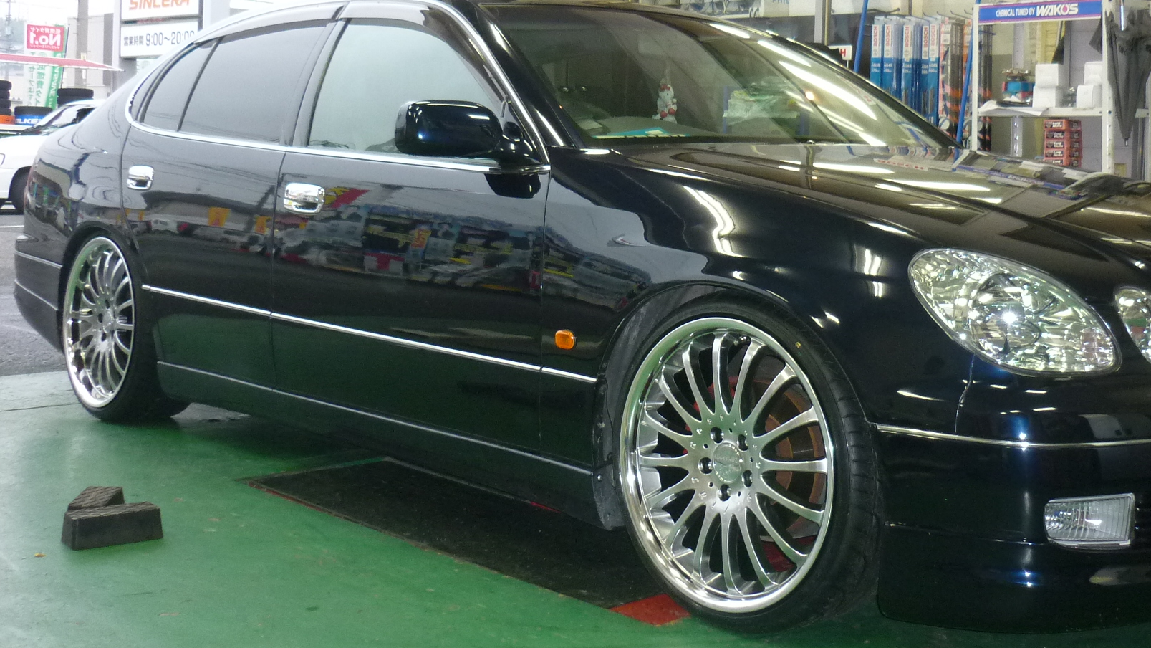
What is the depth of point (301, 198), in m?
3.69
